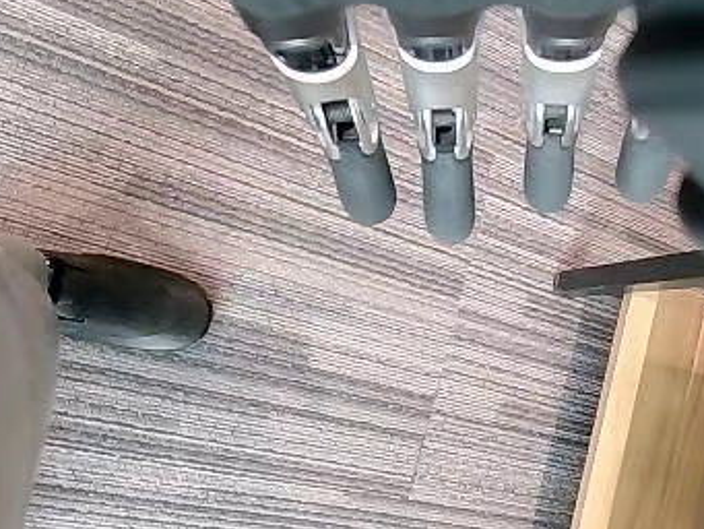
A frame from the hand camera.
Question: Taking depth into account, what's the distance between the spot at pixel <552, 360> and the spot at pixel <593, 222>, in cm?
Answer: 15.5cm

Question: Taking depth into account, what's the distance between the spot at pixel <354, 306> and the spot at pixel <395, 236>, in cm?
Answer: 7.5cm

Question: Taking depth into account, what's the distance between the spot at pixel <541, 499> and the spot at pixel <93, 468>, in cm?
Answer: 40.1cm

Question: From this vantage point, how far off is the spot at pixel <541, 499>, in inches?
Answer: 23.3in

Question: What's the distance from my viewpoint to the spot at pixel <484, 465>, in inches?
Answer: 22.8in

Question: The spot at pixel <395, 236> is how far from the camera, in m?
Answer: 0.577m

